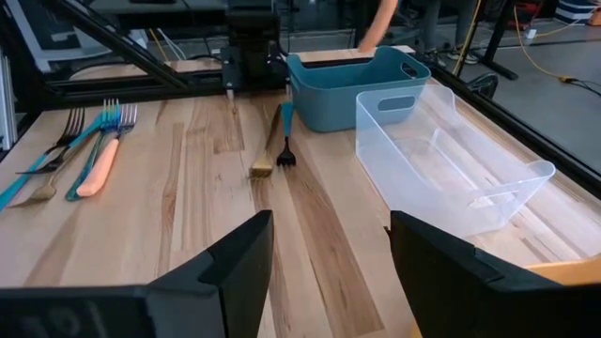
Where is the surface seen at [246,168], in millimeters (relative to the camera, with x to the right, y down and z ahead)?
(-79, 0, 399)

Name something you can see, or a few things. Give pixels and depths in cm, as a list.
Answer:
- gold-handled fork (268, 155): 41.8 cm

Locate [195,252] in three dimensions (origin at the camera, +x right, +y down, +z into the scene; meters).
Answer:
(-0.110, 0.083, 0.300)

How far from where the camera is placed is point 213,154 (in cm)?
42.0

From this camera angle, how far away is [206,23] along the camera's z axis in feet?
2.81

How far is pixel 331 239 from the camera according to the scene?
12.42 inches

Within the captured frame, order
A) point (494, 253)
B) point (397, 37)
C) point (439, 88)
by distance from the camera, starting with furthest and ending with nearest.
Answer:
1. point (397, 37)
2. point (439, 88)
3. point (494, 253)

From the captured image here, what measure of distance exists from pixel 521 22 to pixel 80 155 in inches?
172.55

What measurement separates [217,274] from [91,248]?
0.31 meters

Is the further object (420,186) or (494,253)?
(494,253)

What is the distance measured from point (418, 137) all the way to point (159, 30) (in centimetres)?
78.1

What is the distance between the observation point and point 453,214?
0.935ft

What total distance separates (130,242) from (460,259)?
1.061 ft

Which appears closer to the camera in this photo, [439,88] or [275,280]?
[275,280]

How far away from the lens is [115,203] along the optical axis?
346mm

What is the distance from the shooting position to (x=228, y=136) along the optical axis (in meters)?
0.46

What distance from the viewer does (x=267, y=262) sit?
0.09m

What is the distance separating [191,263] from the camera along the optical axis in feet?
0.22
